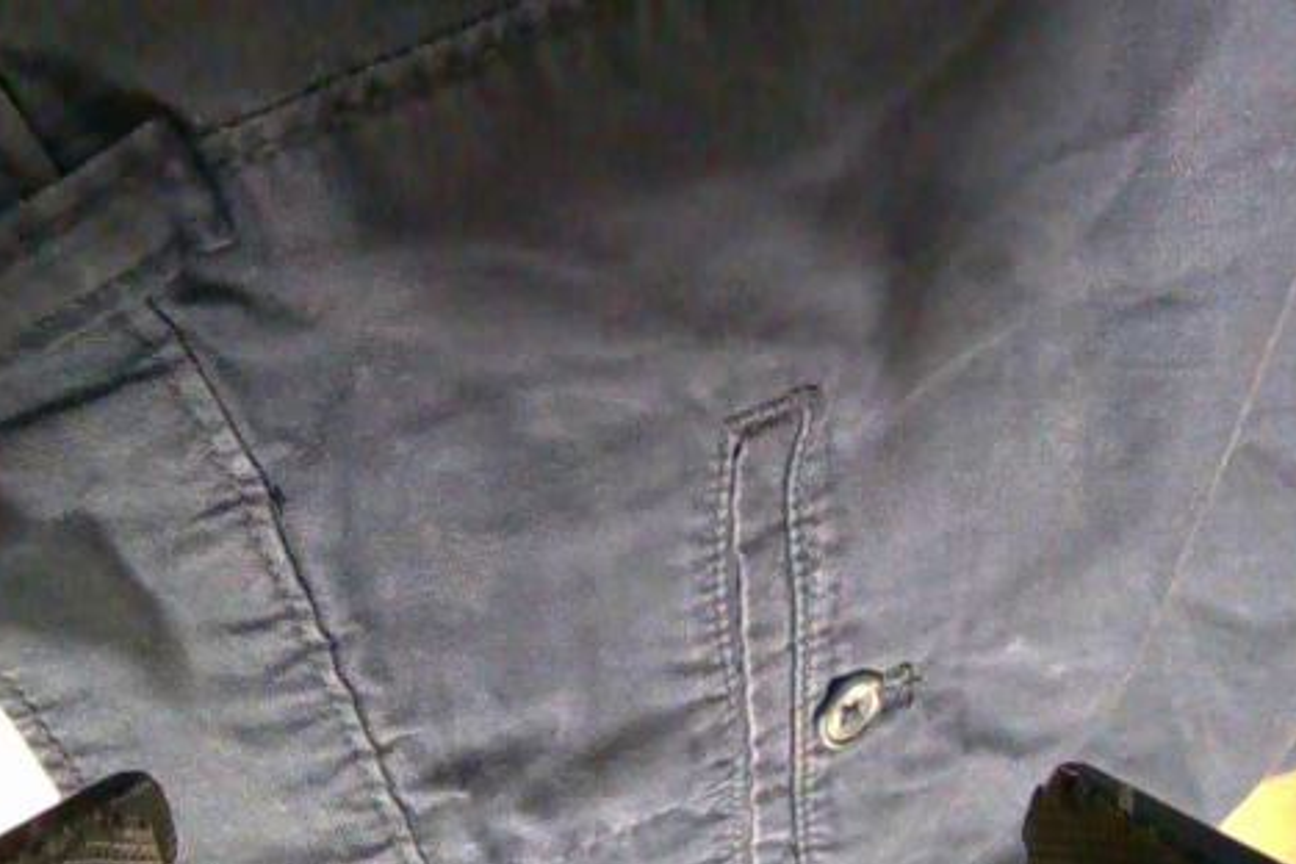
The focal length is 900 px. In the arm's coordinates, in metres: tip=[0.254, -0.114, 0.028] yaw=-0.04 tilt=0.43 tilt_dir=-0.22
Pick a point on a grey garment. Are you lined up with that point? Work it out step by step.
Grey garment: at (690, 361)
Going straight down, the gripper lands at: (486, 622)
Gap right in the picture ≈ 0.030 m
Gap up in the picture ≈ 0.033 m
Picture right, in the arm's axes = (cos(yaw), sin(yaw)) = (cos(-0.04), sin(-0.04)) = (0.999, -0.040)
Picture up, in the arm's axes = (-sin(yaw), cos(yaw)) = (0.040, 0.999)
Move = gap right × picture right + gap up × picture up = 0.030 × (0.999, -0.040) + 0.033 × (0.040, 0.999) = (0.031, 0.032) m
New position = tip + move = (0.254, -0.114) + (0.031, 0.032) = (0.285, -0.082) m
Length of the move = √(0.031² + 0.032²) = 0.045 m
Lined up (within 0.02 m)? 0.045 ≥ 0.02, so no
